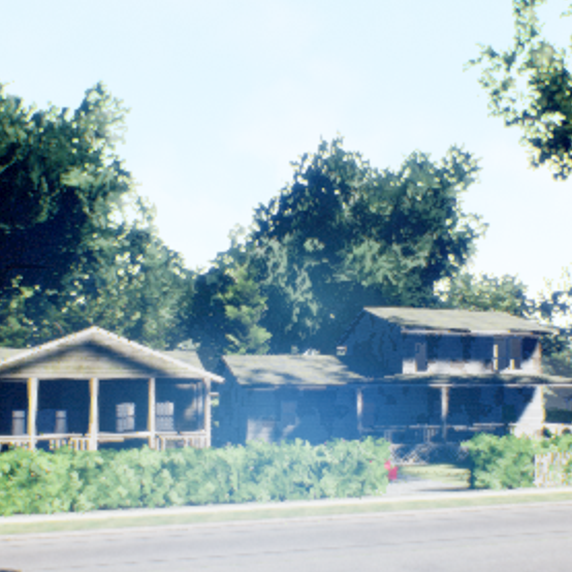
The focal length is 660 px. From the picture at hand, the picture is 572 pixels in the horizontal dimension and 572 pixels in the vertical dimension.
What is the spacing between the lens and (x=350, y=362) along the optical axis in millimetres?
44176

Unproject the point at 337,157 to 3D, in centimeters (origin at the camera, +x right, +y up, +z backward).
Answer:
(515, 1219, -6644)

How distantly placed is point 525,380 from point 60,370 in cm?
2571

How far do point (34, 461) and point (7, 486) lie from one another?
949mm

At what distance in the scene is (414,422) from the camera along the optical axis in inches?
1605

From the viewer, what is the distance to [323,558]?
12.5 meters

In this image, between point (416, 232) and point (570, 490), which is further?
point (416, 232)

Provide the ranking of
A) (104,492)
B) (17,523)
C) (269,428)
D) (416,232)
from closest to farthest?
1. (17,523)
2. (104,492)
3. (269,428)
4. (416,232)

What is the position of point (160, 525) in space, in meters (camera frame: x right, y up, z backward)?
(-3.15, -6.08, -16.16)

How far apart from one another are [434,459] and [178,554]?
91.4 feet

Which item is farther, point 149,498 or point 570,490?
point 570,490

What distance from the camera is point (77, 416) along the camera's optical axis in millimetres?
32298

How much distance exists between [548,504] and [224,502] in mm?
10037

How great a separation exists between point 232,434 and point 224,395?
402cm

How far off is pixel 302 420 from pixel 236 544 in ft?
82.0

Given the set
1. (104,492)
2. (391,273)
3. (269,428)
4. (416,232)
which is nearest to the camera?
(104,492)

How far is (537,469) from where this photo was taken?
905 inches

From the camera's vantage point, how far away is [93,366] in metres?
29.3

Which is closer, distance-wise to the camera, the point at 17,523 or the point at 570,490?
the point at 17,523

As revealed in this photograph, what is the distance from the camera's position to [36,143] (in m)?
56.8

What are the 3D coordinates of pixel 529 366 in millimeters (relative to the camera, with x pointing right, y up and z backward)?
(16437, -5612, -43725)

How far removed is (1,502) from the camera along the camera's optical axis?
718 inches

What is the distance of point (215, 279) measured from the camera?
202 ft
